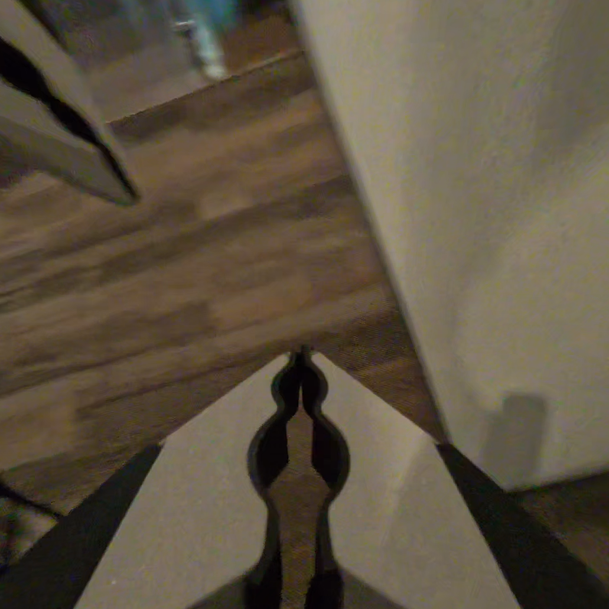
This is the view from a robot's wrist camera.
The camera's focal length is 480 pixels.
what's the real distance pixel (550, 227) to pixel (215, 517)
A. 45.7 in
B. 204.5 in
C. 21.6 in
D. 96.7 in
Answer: C
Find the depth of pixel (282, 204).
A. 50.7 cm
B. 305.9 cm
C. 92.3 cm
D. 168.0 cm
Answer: D
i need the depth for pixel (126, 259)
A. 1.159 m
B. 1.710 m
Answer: B
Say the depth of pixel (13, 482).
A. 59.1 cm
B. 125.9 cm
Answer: B
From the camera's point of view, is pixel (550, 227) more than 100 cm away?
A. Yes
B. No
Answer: B
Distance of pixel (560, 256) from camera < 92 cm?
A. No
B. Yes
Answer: B
